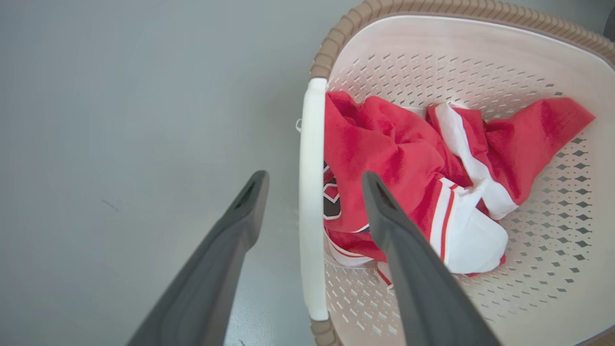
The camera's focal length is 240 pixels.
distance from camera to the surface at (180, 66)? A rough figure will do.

22 centimetres

